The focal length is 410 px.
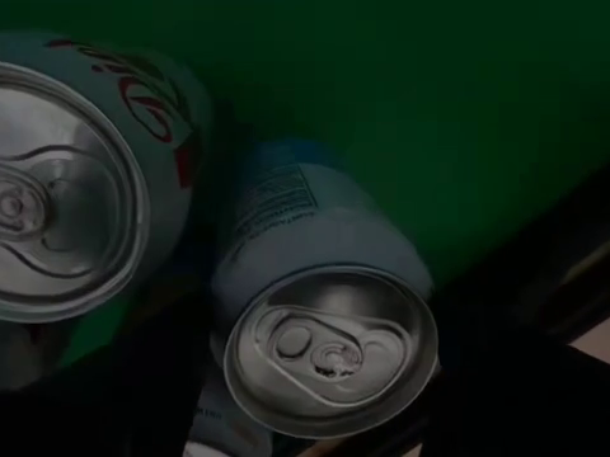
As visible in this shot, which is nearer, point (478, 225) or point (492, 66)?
point (492, 66)

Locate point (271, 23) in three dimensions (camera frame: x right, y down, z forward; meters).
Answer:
(-0.013, -0.082, 0.165)

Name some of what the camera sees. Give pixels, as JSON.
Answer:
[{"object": "Diet-labelled can", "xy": [9, 191]}]

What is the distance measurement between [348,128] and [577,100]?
10.4cm

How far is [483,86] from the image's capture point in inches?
7.33

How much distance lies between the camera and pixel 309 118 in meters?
0.182

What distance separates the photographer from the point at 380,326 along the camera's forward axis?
0.101 metres

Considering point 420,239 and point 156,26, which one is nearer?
point 156,26

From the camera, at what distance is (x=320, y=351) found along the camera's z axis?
0.334 feet

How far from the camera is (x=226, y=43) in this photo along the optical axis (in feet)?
0.542

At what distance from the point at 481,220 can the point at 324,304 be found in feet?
0.477

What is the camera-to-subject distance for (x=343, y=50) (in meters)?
0.173

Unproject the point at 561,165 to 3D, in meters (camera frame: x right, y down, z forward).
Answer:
(0.122, -0.030, 0.207)

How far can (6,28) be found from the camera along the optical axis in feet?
0.496

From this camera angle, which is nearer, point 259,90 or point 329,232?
point 329,232

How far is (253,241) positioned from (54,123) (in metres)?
0.052

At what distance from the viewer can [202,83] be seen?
17.0 centimetres

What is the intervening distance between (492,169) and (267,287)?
0.152 metres
